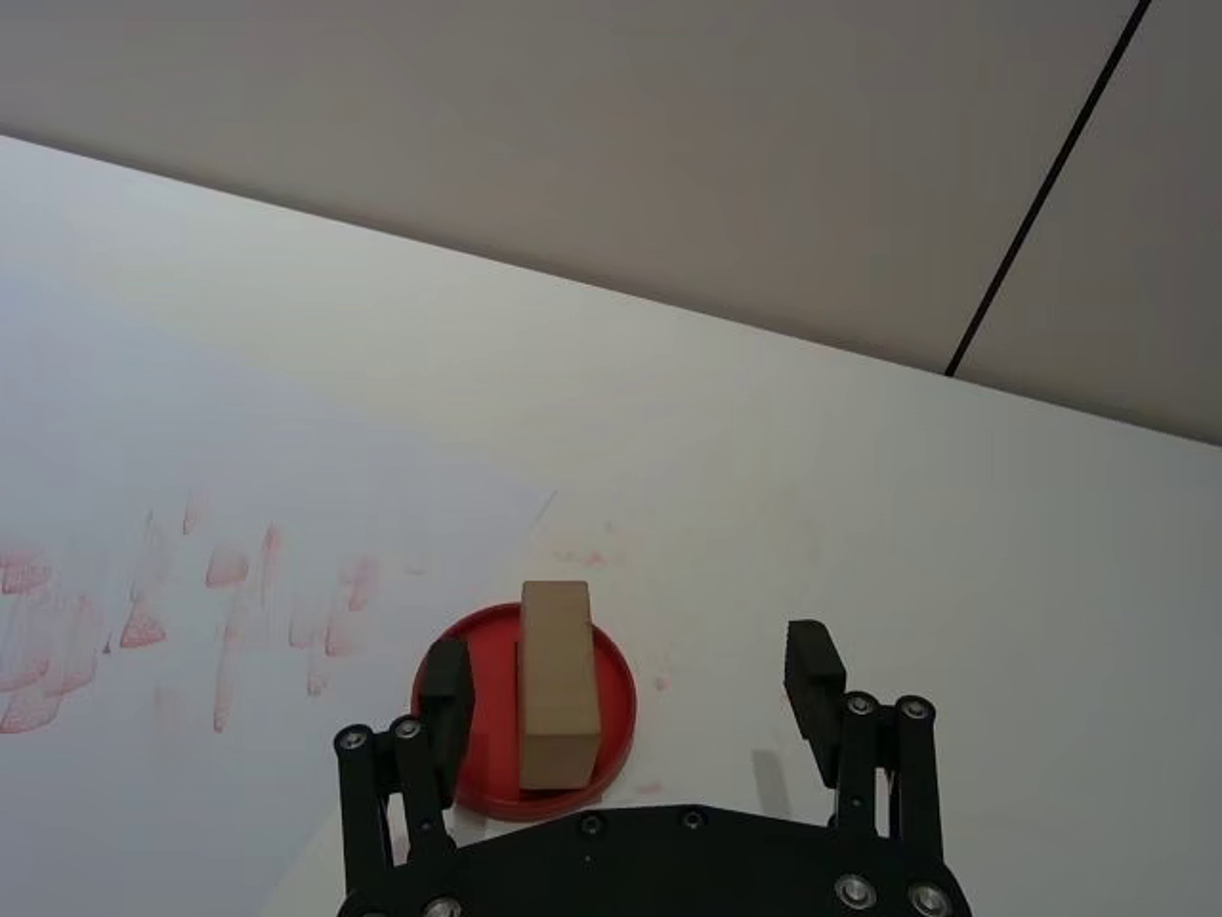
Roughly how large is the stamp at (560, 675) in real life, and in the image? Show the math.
Physical size ≈ 5.3 cm
Opposite edges: (560, 581), (560, 788)
Apparent size = 788 - 581 = 207 px
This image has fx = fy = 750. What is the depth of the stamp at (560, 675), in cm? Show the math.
Distance = focal length * physical size / apparent size = 750 * 5.3 / 207 = 19.2 cm
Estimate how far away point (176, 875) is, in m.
0.183
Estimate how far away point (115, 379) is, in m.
0.308
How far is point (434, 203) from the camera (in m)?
0.414
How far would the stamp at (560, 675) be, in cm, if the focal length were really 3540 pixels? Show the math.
Distance = focal length * physical size / apparent size = 3540 * 5.3 / 207 = 90.6 cm
